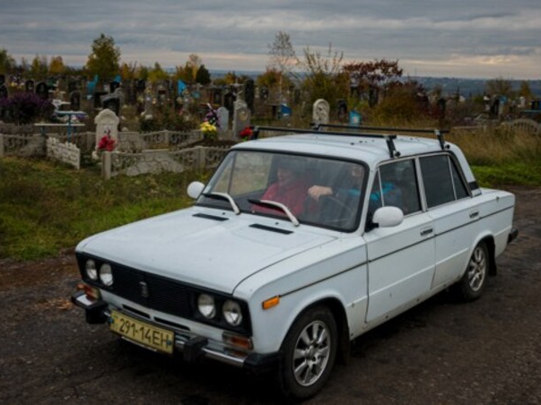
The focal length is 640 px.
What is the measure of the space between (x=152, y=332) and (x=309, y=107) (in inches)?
839

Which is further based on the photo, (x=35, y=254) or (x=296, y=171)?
(x=35, y=254)

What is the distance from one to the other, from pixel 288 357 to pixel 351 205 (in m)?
1.30

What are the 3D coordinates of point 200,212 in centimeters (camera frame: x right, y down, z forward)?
(-57, 8, 519)

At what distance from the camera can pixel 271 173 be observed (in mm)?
5211

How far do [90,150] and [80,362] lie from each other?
11.6 metres

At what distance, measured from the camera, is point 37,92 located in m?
25.2

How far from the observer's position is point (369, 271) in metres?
4.59

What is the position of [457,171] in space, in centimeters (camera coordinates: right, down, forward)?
(177, -29, 609)

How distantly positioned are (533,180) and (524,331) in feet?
31.1

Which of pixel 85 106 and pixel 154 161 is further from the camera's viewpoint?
pixel 85 106

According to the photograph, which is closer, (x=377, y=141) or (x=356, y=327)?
(x=356, y=327)

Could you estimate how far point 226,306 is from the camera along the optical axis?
149 inches

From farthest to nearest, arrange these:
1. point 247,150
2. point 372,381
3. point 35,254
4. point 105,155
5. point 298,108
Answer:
point 298,108 → point 105,155 → point 35,254 → point 247,150 → point 372,381

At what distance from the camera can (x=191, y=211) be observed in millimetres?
5294

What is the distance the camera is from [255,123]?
25.7 metres

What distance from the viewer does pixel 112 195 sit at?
1072 cm

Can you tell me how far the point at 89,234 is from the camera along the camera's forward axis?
846 centimetres

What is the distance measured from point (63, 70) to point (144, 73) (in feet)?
28.0

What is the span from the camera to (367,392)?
4359mm

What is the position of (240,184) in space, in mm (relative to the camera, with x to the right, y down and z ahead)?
(-251, -156, 5425)

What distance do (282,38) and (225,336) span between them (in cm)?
2327

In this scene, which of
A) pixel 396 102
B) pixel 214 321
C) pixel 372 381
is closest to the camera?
pixel 214 321
